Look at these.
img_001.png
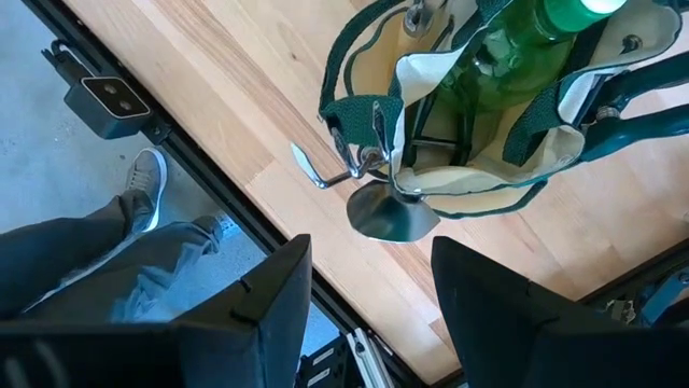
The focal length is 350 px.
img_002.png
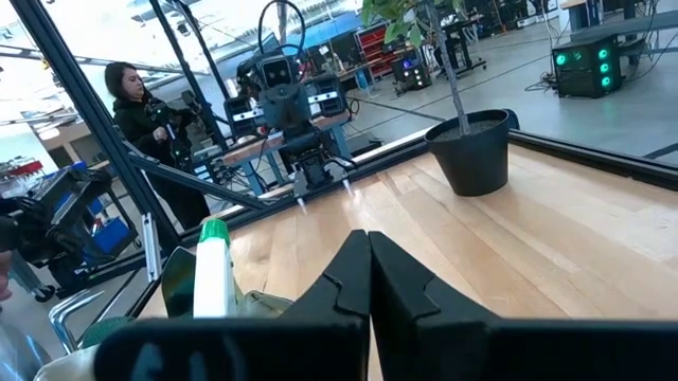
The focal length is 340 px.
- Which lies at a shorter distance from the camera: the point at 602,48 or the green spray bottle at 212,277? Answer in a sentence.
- Weighing the point at 602,48 against the green spray bottle at 212,277 for camera distance, the nearer is the green spray bottle at 212,277.
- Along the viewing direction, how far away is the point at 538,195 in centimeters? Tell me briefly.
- The point at 538,195 sits 44.6 cm from the camera.
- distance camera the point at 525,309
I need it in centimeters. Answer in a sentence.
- The range from the camera to the point at 525,309 is 29.6 cm.
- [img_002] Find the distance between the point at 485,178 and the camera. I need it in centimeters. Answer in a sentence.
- Along the camera's viewing axis, the point at 485,178 is 48.7 cm out.
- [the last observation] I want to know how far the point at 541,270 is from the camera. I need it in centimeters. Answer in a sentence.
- The distance from the camera to the point at 541,270 is 32.9 cm.
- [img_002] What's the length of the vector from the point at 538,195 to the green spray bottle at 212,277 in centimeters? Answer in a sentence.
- Going straight from the point at 538,195 to the green spray bottle at 212,277 covers 42.9 cm.
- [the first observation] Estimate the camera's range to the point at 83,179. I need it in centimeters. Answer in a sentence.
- Looking through the camera, the point at 83,179 is about 129.6 cm away.
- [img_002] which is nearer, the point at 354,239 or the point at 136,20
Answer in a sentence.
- Between the point at 354,239 and the point at 136,20, the one more in the foreground is the point at 354,239.
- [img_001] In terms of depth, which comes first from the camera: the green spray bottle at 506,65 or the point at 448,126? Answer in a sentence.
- Of the green spray bottle at 506,65 and the point at 448,126, the one in front from the camera's view is the green spray bottle at 506,65.
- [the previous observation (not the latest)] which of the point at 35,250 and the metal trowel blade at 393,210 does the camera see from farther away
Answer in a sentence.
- Seen from the camera, of the point at 35,250 and the metal trowel blade at 393,210 the further one is the point at 35,250.
